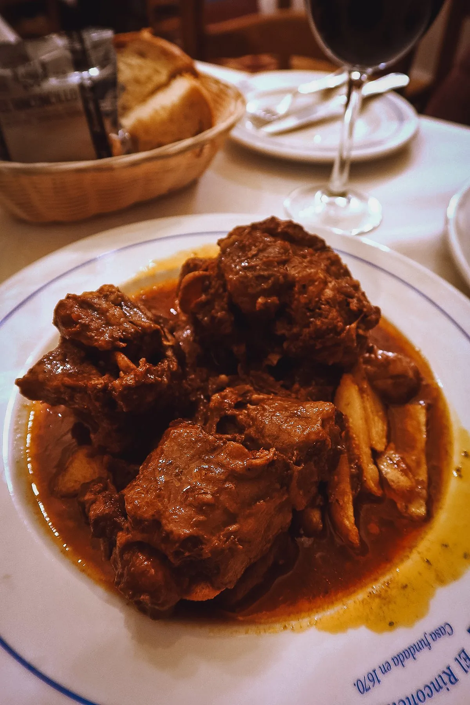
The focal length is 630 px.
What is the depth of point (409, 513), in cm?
35.9
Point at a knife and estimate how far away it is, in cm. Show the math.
Location: (333, 105)
Opposite edges: (265, 132), (407, 76)
Apparent size = √((407 - 265)² + (132 - 76)²) = 153 px
Actual size ≈ 15.9 cm
Distance from the camera = focal length × actual size / apparent size = 630 × 15.9 / 153 = 65.5 cm
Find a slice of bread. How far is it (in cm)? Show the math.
Location: (170, 114)
Opposite edges: (130, 136), (207, 94)
Apparent size = √((207 - 130)² + (136 - 94)²) = 88 px
Actual size ≈ 7.5 cm
Distance from the camera = focal length × actual size / apparent size = 630 × 7.5 / 88 = 53.7 cm
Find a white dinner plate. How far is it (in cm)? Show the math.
Location: (325, 135)
Opposite edges: (241, 120), (415, 131)
Apparent size = √((415 - 241)² + (131 - 120)²) = 174 px
Actual size ≈ 17.4 cm
Distance from the camera = focal length × actual size / apparent size = 630 × 17.4 / 174 = 63.0 cm
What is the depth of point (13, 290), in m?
0.430
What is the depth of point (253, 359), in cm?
40.7
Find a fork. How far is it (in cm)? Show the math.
Location: (291, 94)
Opposite edges: (248, 114), (347, 73)
Apparent size = √((347 - 248)² + (114 - 73)²) = 107 px
Actual size ≈ 11.5 cm
Distance from the camera = focal length × actual size / apparent size = 630 × 11.5 / 107 = 67.7 cm
